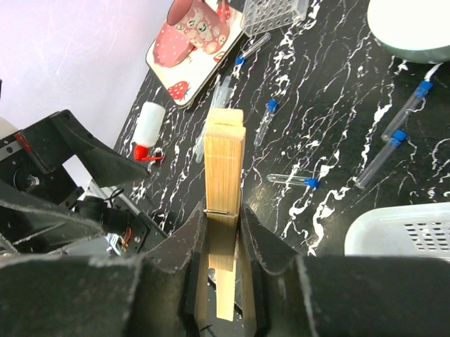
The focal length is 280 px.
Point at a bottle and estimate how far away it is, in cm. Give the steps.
Position in the image: (150, 119)
Opposite edges: (146, 160), (150, 103)
Size in pixels = sqrt((150 - 146)^2 + (160 - 103)^2) = 57 px
True size ≈ 14.6 cm
Depth = focal length * true size / size in pixels = 280 * 14.6 / 57 = 71.7 cm
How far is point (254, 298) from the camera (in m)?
0.051
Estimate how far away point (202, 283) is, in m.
0.068
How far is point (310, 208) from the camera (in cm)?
40.9
